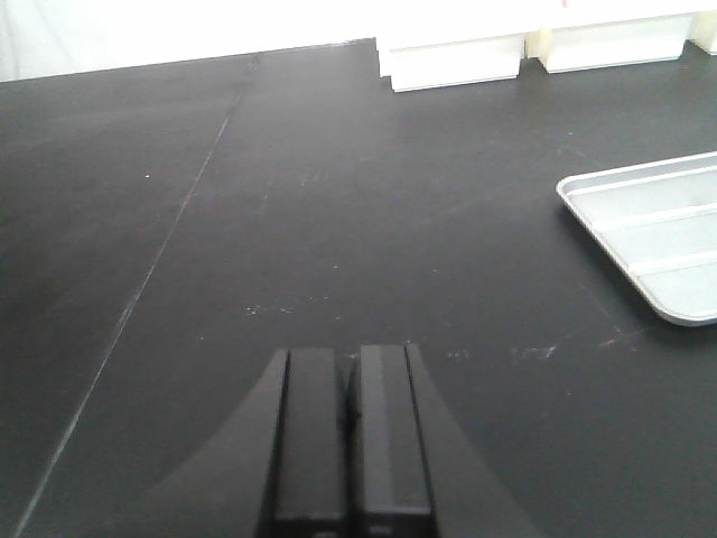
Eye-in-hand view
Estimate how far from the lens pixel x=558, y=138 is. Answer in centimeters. 45.5
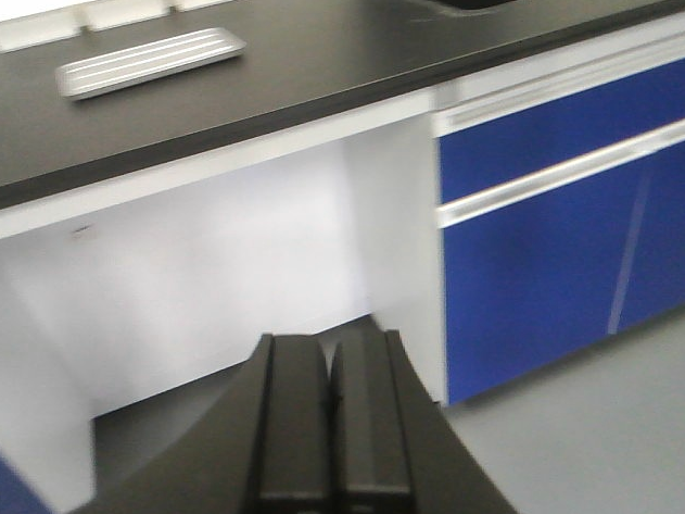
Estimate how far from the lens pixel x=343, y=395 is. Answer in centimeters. 9.3
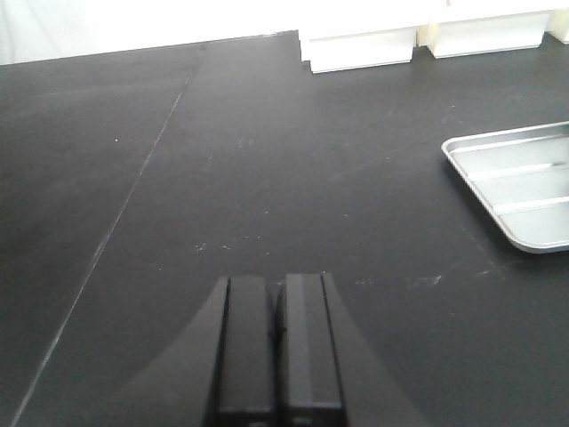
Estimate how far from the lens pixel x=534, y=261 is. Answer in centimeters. 28.0
